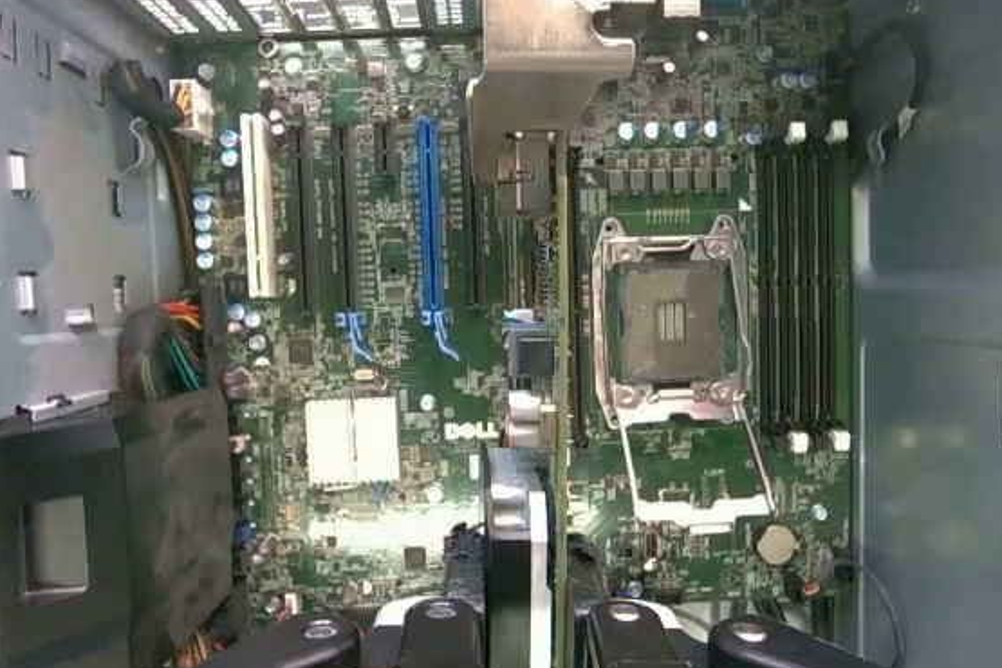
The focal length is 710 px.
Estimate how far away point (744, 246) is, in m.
0.350
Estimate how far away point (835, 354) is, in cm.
35.0
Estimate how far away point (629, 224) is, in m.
0.348
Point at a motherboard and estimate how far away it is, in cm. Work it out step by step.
Position in the image: (392, 296)
Edges: (229, 305), (847, 284)
Size in pixels = √((847 - 229)² + (305 - 284)²) = 618 px
Physical size ≈ 30.3 cm
Depth = focal length × physical size / size in pixels = 710 × 30.3 / 618 = 34.8 cm
